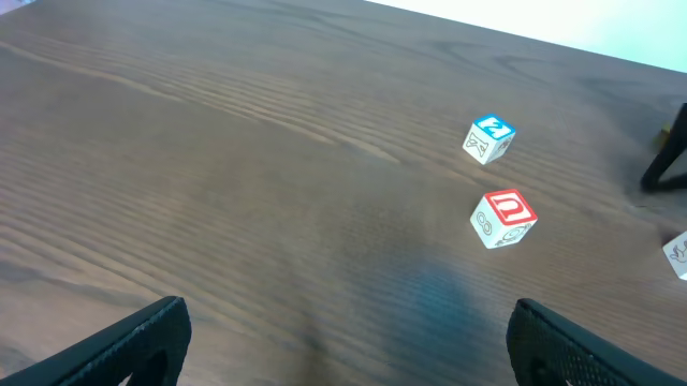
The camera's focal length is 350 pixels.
Suppose the block @ (505, 216) gets flicked horizontally so it leaves the picture as soon as possible. Does it go left or right? -> right
After a quarter turn to the right, which edge would the cube @ (492, 133) be closer to, the bottom or top? -> bottom
If I push the cube @ (492, 133) from its left side, will it move away from the centre or toward the centre of the photo? -> away from the centre
